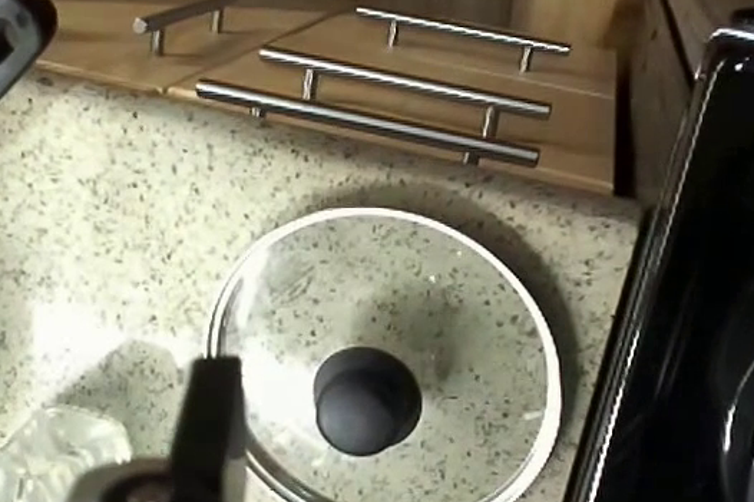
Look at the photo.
To pick up the dark knob near (367,402), how wide is it across? Roughly is fine.
5 cm
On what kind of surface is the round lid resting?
A speckled, light-coloured countertop
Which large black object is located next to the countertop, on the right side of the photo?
A glossy black appliance that resembles a stove is next to the countertop.
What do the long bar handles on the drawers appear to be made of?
The handles appear to be made of metal.
